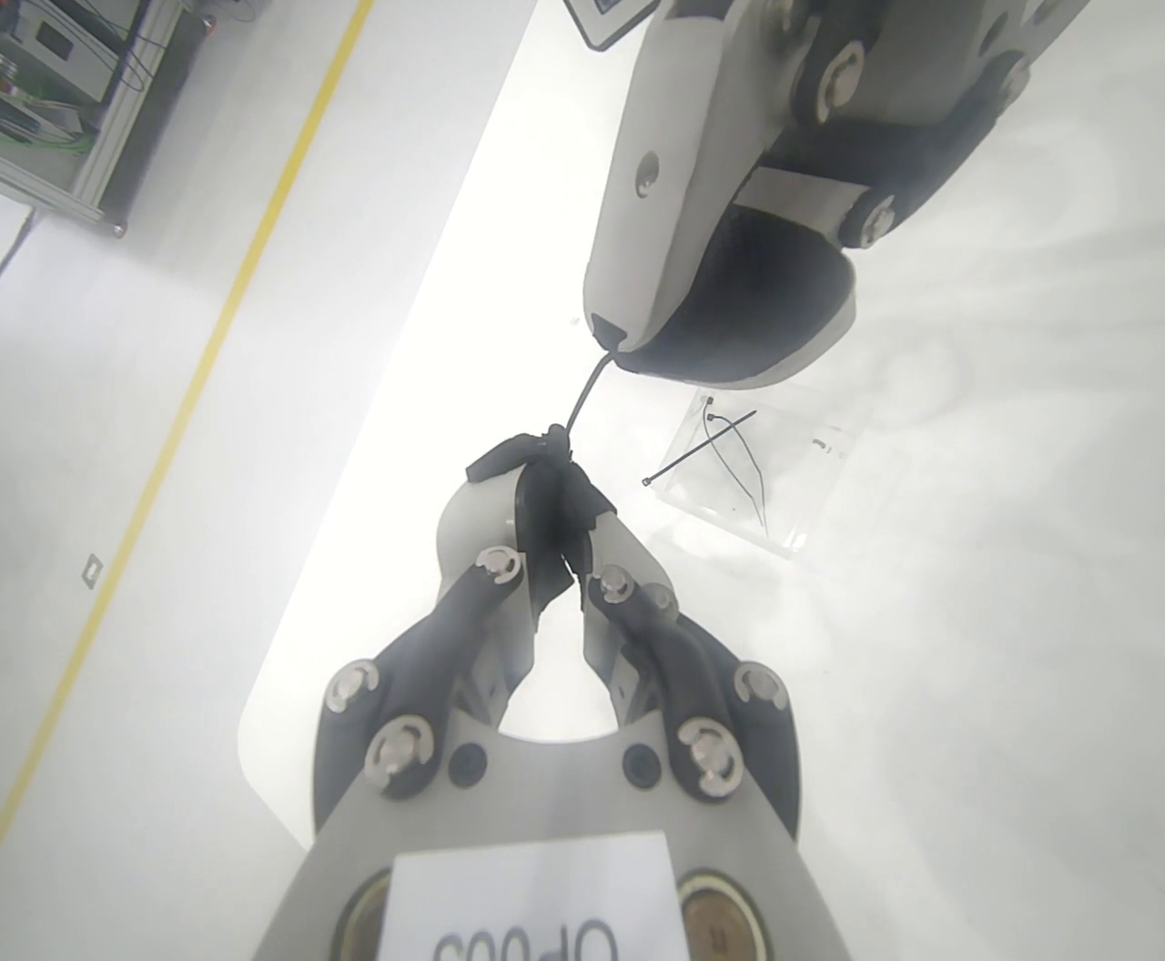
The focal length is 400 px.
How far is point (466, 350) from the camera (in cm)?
38.9
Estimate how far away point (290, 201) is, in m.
1.703
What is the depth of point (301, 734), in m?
0.396
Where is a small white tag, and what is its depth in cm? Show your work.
Location: (588, 899)
Opposite edges: (390, 896), (676, 896)
Size in the image = 676 - 390 = 286 px
Actual size ≈ 3.4 cm
Depth = focal length * actual size / size in the image = 400 * 3.4 / 286 = 4.8 cm
